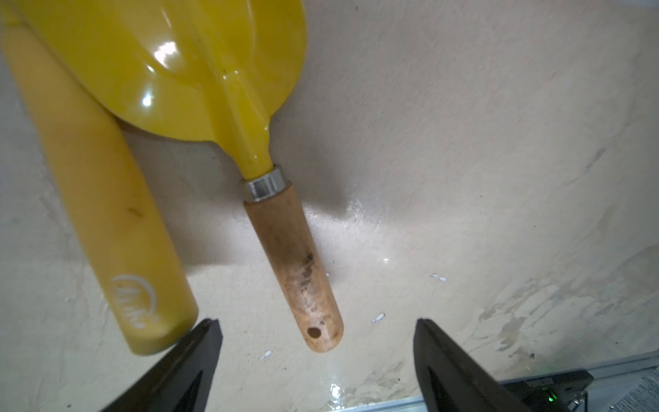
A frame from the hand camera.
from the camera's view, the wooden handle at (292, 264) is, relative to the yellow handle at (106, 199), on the right.
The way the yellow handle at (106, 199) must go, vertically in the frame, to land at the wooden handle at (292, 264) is down.
